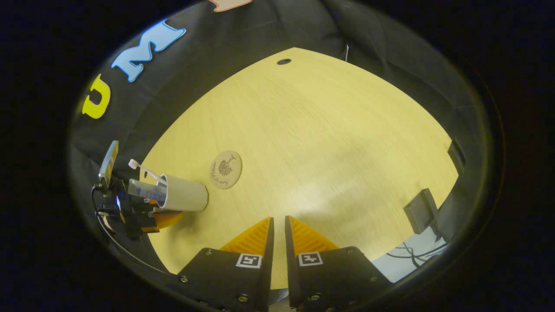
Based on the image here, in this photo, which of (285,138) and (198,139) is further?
(198,139)

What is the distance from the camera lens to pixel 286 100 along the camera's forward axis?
31.7 cm

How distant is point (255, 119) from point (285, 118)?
0.08 meters

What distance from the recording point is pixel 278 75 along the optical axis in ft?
1.23

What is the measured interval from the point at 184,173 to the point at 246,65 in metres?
0.56

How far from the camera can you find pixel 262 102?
0.34 metres

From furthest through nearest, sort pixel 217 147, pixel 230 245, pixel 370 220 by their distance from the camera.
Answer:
1. pixel 217 147
2. pixel 370 220
3. pixel 230 245

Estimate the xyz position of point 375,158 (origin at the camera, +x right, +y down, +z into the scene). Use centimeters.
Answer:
(16.8, -0.1, 19.8)

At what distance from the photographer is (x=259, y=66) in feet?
1.48

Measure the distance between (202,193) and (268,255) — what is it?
0.26 m

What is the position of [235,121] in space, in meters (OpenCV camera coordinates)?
(-0.114, -0.114, 0.347)

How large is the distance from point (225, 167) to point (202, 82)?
1.547 feet

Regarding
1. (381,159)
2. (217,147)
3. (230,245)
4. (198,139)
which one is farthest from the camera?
(198,139)

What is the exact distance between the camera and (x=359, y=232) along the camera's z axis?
0.542 feet

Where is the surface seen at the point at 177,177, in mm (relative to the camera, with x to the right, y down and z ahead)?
(-325, 64, 359)

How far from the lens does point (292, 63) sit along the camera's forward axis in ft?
1.26

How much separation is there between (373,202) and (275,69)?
52.5cm

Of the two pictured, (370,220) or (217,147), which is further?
(217,147)

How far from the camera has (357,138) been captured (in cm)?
22.3

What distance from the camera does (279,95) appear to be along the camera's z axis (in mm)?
333

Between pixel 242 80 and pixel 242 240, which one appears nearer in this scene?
pixel 242 240

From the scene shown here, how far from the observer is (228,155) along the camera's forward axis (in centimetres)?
30.3

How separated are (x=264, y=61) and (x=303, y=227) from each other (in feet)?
2.16
